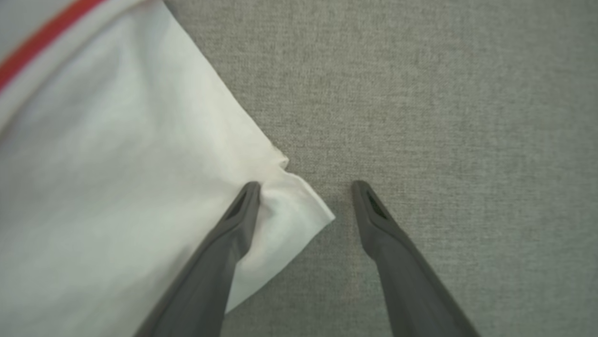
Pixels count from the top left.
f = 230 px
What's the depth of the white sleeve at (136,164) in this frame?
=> 90 millimeters
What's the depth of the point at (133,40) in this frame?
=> 89 millimeters
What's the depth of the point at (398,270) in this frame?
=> 71 millimeters
